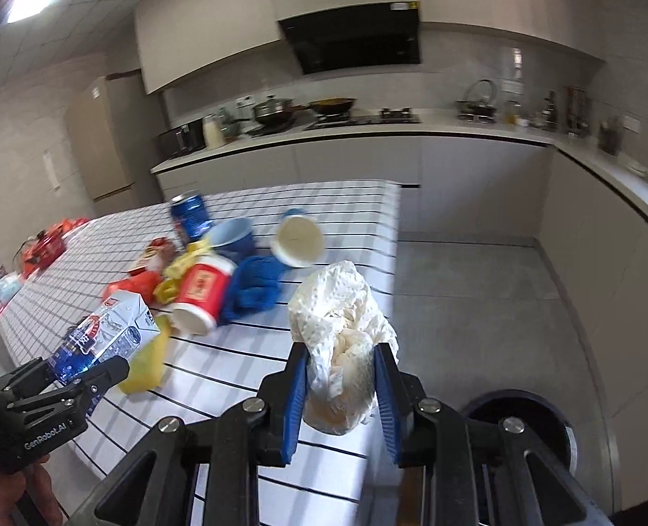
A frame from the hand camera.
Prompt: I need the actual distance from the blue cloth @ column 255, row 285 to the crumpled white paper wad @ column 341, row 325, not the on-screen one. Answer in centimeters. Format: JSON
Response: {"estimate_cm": 21.5}

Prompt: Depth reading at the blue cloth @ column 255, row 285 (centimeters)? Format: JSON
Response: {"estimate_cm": 31.5}

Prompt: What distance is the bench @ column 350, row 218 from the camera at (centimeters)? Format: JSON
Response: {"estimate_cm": 47.5}

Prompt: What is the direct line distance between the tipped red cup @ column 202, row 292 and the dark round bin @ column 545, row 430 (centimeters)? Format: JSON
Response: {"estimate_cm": 56.2}

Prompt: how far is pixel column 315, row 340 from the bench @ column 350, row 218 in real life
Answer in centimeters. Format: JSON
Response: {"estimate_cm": 38.3}

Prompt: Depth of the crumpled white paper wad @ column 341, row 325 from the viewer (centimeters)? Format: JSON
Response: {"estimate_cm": 11.7}

